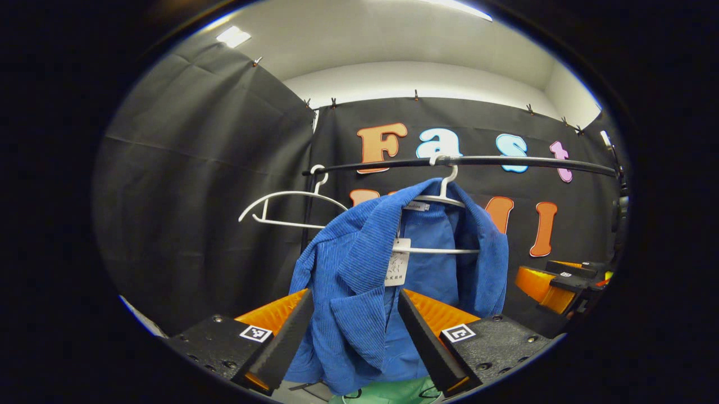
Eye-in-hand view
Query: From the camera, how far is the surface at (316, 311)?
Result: 20.3 centimeters.
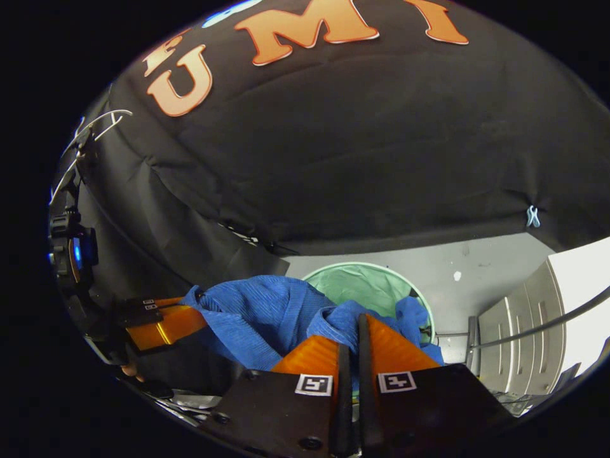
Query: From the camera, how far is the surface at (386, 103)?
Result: 43.9 centimeters.
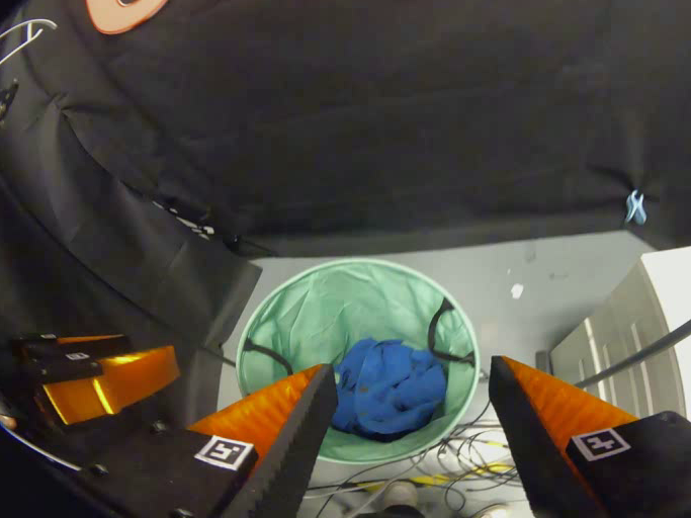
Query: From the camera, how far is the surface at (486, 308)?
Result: 104.7 centimeters.
